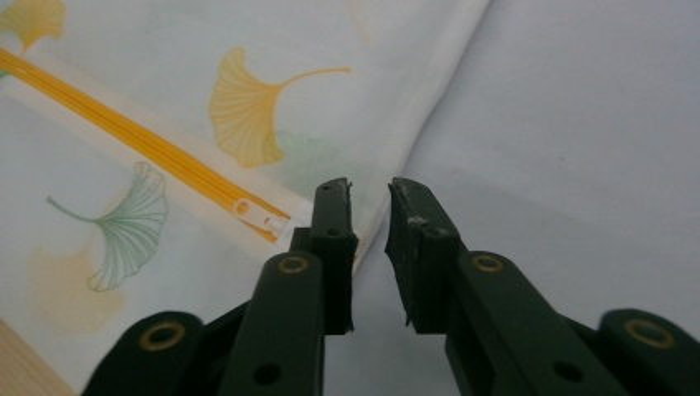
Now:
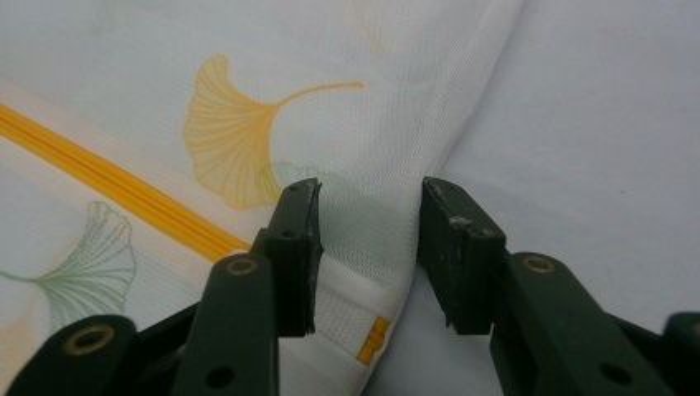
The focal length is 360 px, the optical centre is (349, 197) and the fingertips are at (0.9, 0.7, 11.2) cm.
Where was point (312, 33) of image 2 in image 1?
[312, 28]
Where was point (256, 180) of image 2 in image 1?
[262, 145]
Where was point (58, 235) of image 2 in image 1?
[112, 187]
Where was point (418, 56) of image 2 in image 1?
[397, 47]
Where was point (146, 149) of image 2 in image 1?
[179, 121]
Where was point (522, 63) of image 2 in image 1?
[486, 52]
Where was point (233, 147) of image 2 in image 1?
[245, 119]
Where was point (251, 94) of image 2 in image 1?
[261, 77]
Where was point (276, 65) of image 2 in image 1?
[282, 54]
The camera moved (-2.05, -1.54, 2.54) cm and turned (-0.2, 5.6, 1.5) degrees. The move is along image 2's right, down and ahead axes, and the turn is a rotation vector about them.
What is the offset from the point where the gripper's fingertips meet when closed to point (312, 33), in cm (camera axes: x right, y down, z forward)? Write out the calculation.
Match in image 1: (312, 28)
Lens distortion: small
Without the rotation = (312, 28) rotated by (0.2, -5.6, -1.5) degrees = (271, 25)
Disparity in x = 271 − 312 = -41 px
Pixels from centre = 271 − 349 = -78 px
Depth = (focal length × move right − pixels from centre × move ahead) / disparity = (360 × (-2.05) − (-78) × 2.54) / (-41) = (-738 − (-198.12)) / (-41) = -539.88 / (-41) = 13.2 cm
Right of the camera = (x − centre x) × depth / focal length = (312 − 349) × 13.2 / 360 = -1.4 cm
Down from the camera = (y − centre y) × depth / focal length = (33 − 197) × 13.2 / 360 = -6.0 cm
Offset = (right, down, depth) − fingertips = (-1.4, -6.0, 13.2) − (0.9, 0.7, 11.2) = (-2.3, -6.7, 2.0) cm
Between the fingers? no
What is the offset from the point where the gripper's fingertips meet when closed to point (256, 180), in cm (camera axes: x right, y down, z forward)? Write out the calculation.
Match in image 1: (262, 145)
Lens distortion: small
Without the rotation = (262, 145) rotated by (0.2, -5.6, -1.5) degrees = (222, 145)
Disparity in y = 145 − 180 = -35 px
Pixels from centre = 145 − 197 = -52 px
Depth = (focal length × move down − pixels from centre × move ahead) / disparity = (360 × (-1.54) − (-52) × 2.54) / (-35) = (-554.4 − (-132.08)) / (-35) = -422.32 / (-35) = 12.1 cm
Right of the camera = (x − centre x) × depth / focal length = (256 − 349) × 12.1 / 360 = -3.1 cm
Down from the camera = (y − centre y) × depth / focal length = (180 − 197) × 12.1 / 360 = -0.6 cm
Offset = (right, down, depth) − fingertips = (-3.1, -0.6, 12.1) − (0.9, 0.7, 11.2) = (-4.0, -1.3, 0.9) cm
Between the fingers? maybe
